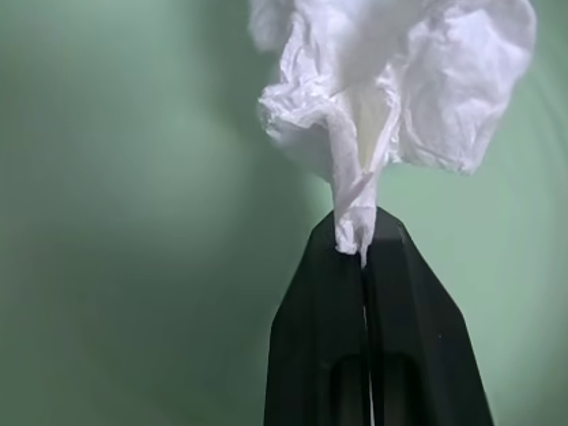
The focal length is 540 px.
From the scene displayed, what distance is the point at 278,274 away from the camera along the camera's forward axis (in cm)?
15.0

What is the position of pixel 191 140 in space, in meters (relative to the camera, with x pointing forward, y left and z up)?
(0.156, 0.027, 0.021)

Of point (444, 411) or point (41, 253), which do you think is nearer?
point (444, 411)

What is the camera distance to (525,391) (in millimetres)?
143

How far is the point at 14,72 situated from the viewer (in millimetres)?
151

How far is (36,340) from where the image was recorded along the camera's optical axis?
0.136 m

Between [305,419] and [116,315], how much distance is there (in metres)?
0.081

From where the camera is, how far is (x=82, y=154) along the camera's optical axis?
0.491 ft

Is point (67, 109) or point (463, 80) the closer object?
point (463, 80)

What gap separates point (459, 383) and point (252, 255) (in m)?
0.083

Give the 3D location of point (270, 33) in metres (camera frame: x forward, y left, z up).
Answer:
(0.120, 0.003, 0.041)

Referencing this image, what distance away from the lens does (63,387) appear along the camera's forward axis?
134 mm

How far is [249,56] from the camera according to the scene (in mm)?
165

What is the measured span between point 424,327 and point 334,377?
17 millimetres

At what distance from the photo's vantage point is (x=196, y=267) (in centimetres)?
14.7

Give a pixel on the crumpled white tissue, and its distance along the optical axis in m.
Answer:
[384,75], 0.106 m

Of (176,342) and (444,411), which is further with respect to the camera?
(176,342)

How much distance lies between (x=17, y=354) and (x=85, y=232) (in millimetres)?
33
